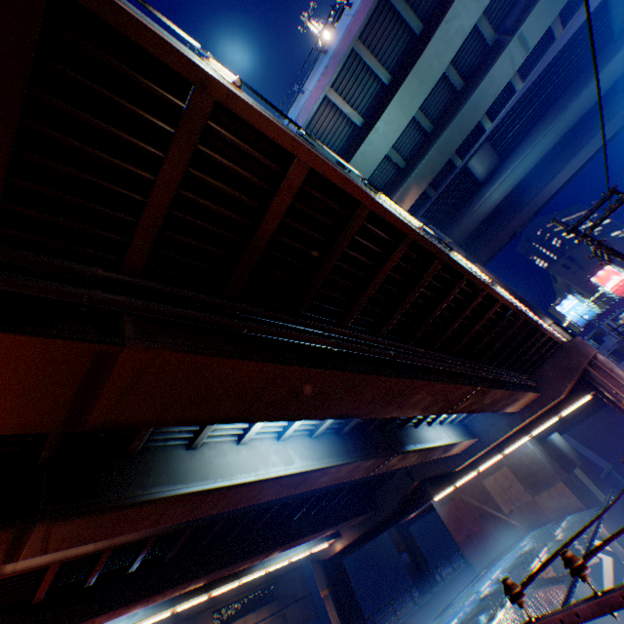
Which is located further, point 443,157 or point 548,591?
point 548,591

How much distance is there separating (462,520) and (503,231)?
31.5 m

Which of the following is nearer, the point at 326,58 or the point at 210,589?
the point at 326,58

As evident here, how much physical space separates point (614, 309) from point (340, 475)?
50.7 metres

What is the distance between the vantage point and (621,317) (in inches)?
1699

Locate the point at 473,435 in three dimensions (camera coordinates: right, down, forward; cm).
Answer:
(1208, 923, 2336)

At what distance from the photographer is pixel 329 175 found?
219 inches

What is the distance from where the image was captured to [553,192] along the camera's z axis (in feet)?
114

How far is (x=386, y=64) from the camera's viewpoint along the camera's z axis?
19.1 meters

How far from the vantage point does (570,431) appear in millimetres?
64688

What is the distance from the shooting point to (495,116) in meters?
25.2

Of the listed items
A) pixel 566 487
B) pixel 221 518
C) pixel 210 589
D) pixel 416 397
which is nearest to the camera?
pixel 416 397

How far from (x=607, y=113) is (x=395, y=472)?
40097 millimetres

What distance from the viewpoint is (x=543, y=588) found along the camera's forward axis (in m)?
25.9

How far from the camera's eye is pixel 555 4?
19.3 metres

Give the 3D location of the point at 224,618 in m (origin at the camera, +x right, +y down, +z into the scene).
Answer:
(-9.40, 33.02, 33.59)

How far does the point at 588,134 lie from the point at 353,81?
92.8 ft

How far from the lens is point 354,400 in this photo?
9070mm

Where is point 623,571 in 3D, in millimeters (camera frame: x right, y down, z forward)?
(22980, 19168, 23016)

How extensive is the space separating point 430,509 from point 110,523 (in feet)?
137

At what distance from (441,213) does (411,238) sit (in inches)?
1098

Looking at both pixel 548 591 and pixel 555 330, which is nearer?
pixel 555 330

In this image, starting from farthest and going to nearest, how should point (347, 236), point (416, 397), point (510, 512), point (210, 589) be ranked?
point (510, 512) → point (210, 589) → point (416, 397) → point (347, 236)
